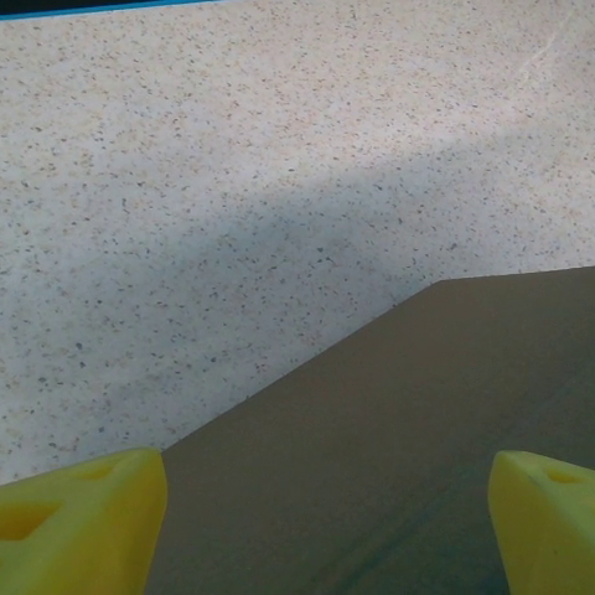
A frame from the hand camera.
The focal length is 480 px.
fingertip-to-brown cardboard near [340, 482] lateral offset - Right: 4 millimetres.
Gripper-view vertical move to the brown cardboard - Down.
